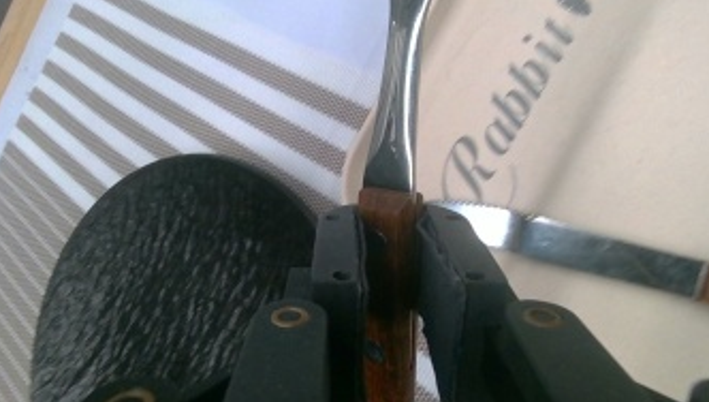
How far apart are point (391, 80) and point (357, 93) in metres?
0.126

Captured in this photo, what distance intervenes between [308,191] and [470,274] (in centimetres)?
15.4

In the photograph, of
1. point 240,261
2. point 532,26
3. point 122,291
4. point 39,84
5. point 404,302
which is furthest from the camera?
point 39,84

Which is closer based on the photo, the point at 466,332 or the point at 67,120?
the point at 466,332

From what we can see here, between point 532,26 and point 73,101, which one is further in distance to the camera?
point 73,101

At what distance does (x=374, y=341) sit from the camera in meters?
0.095

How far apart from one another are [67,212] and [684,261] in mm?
334

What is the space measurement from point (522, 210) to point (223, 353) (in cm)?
15.1

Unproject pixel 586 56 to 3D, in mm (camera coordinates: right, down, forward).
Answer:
(89, -55, 182)

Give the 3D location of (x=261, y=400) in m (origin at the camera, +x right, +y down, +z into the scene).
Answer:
(-0.011, 0.024, 0.055)

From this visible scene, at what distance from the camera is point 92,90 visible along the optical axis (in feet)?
1.020

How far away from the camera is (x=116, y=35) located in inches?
12.24

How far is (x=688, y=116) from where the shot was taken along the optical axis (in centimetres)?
16.5

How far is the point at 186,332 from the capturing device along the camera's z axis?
0.758ft

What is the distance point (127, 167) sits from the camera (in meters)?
0.284

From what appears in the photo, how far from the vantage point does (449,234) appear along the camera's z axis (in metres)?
0.093

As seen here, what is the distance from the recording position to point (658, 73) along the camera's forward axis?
0.171 meters

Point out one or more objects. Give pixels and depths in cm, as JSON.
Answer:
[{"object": "knife", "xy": [613, 259], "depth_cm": 16.4}]
